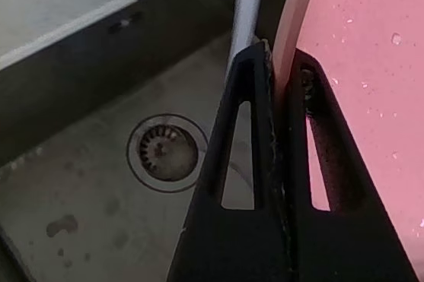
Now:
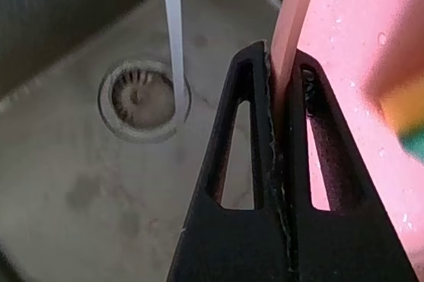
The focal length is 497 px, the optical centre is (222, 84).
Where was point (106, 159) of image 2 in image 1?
[131, 205]
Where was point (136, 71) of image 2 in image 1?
[162, 127]
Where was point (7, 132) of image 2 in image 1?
[44, 173]
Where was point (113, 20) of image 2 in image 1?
[146, 79]
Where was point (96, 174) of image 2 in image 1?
[121, 218]
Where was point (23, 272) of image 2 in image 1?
out of view
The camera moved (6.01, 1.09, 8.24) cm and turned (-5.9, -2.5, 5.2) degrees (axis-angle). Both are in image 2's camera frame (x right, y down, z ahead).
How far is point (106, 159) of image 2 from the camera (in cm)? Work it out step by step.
Same point in image 1: (131, 205)
Lens distortion: small
With the camera's turn undone = (131, 205) rotated by (5.9, 2.5, -5.2) degrees = (164, 158)
Disparity in x = 164 - 106 = 58 px
Pixels from centre = 164 - 222 = -58 px
Depth = (focal length · move right - pixels from centre · move ahead) / disparity = (497 · 6.01 - (-58) · 8.24) / 58 = (2986.97 - (-477.92)) / 58 = 3464.89 / 58 = 59.7 cm
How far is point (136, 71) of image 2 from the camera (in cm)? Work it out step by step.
Same point in image 1: (162, 127)
Lens distortion: small
With the camera's turn undone = (162, 127) rotated by (5.9, 2.5, -5.2) degrees = (186, 80)
Disparity in x = 186 - 136 = 50 px
Pixels from centre = 186 - 222 = -36 px
Depth = (focal length · move right - pixels from centre · move ahead) / disparity = (497 · 6.01 - (-36) · 8.24) / 50 = (2986.97 - (-296.64)) / 50 = 3283.61 / 50 = 65.7 cm
